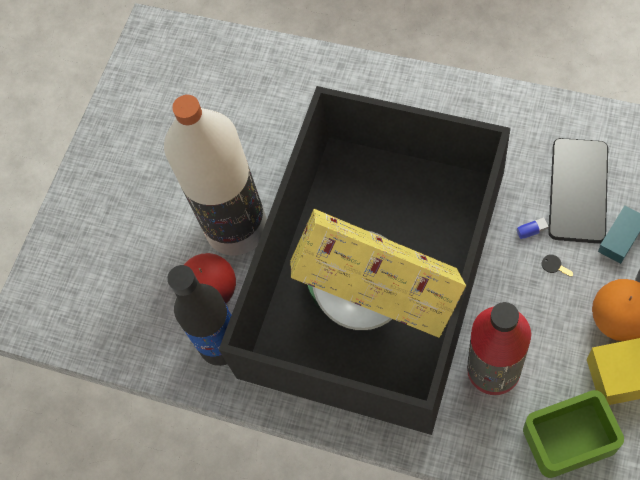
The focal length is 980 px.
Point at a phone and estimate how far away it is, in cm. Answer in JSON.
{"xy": [578, 190], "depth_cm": 131.9}
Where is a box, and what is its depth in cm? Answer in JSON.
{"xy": [376, 273], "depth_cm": 112.8}
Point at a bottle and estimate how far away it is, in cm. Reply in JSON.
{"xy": [498, 349], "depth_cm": 108.7}
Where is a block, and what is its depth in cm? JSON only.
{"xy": [621, 235], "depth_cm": 127.1}
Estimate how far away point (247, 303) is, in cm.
119.7
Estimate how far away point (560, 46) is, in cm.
226.5
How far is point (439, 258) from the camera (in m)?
1.304
